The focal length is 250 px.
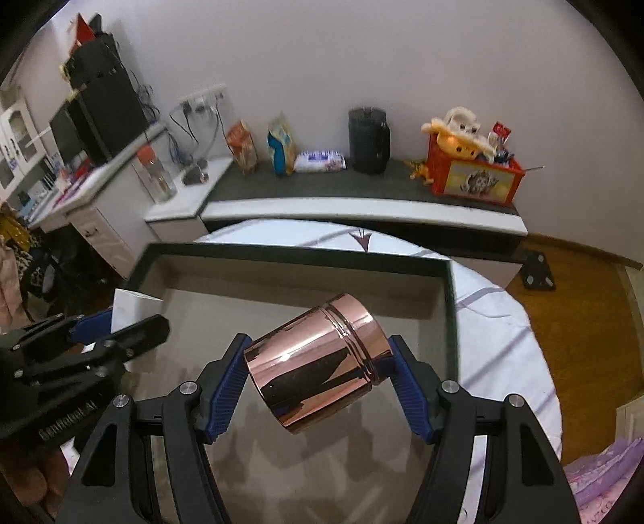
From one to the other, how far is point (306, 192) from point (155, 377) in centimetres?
74.5

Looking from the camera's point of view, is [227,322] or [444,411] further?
[227,322]

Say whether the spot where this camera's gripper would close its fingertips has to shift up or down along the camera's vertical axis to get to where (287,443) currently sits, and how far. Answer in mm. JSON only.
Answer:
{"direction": "down", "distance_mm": 83}

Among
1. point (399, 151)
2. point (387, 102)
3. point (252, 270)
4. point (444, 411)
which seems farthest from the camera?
point (399, 151)

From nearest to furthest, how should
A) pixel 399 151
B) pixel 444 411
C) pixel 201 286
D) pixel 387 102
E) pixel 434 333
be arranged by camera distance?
pixel 444 411 → pixel 434 333 → pixel 201 286 → pixel 387 102 → pixel 399 151

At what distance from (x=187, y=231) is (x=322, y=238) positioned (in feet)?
2.678

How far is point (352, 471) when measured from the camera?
0.132 m

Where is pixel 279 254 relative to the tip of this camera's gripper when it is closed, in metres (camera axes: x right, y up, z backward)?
(-0.030, 0.053, -0.059)

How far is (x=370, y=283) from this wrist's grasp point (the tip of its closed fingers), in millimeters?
78

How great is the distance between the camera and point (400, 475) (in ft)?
0.408

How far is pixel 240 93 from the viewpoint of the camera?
741 millimetres

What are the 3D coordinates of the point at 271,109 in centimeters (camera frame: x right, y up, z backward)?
(-17.8, 64.4, -79.6)

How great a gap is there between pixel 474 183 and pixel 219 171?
0.984 metres

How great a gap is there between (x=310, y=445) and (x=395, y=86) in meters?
0.971

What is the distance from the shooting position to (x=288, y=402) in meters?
0.086

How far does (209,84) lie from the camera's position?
69.9 cm

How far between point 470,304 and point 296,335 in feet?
0.561

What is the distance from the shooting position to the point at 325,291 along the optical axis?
21.0 centimetres

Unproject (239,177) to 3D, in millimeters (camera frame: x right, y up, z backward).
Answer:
(-322, 406, -933)

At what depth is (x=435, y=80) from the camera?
59.0 centimetres

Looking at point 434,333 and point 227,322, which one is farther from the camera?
point 227,322

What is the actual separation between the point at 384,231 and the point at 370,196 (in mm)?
123

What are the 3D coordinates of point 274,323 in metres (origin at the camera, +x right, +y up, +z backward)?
(-0.036, -0.040, -0.206)

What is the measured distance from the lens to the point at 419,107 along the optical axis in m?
0.691

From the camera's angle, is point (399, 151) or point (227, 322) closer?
point (227, 322)

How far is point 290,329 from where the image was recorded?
105 millimetres

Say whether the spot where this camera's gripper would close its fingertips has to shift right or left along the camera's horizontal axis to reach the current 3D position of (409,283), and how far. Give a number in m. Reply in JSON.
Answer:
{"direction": "right", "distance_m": 0.068}
